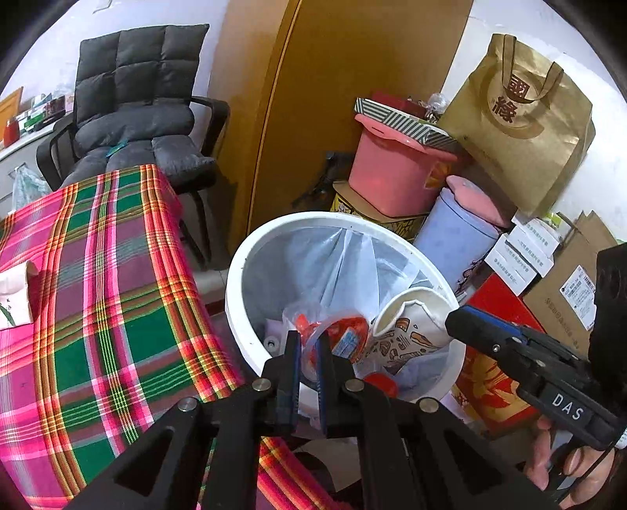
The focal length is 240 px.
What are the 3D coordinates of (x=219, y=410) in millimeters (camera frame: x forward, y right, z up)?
(66, -30, -44)

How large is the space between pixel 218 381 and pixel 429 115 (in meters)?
0.674

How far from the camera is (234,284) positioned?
0.185 metres

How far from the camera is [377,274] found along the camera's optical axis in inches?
12.89

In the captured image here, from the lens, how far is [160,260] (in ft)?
0.616

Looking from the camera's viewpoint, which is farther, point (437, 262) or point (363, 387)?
point (437, 262)

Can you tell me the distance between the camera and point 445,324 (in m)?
0.135

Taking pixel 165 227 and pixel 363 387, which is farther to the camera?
pixel 165 227

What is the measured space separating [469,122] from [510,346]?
481mm

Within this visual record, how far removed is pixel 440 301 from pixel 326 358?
3.85 inches

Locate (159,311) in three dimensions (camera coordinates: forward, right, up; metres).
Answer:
(0.156, -0.116, -0.028)

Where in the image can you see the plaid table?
[98,314]

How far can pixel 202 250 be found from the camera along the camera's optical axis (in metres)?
0.839

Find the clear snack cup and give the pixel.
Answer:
(337, 337)

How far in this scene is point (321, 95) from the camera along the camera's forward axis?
42.7 cm

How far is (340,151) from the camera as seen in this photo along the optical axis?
0.577 meters

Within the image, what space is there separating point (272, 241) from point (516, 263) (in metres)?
0.497

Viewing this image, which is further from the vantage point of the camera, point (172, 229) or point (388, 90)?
point (388, 90)

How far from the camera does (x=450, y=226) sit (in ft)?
1.546
